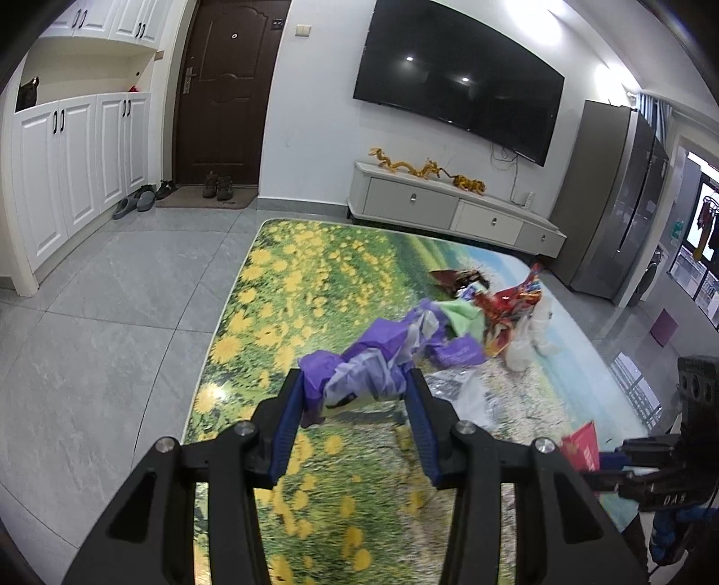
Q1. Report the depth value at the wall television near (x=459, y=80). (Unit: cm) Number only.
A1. 124.8

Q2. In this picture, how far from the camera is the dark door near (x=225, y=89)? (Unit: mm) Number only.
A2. 1580

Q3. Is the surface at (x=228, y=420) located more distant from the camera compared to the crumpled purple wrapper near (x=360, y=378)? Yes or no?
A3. Yes

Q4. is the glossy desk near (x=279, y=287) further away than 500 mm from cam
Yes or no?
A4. No

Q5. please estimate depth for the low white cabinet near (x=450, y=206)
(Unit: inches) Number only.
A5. 62.8

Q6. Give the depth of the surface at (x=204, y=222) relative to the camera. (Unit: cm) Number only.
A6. 147.2

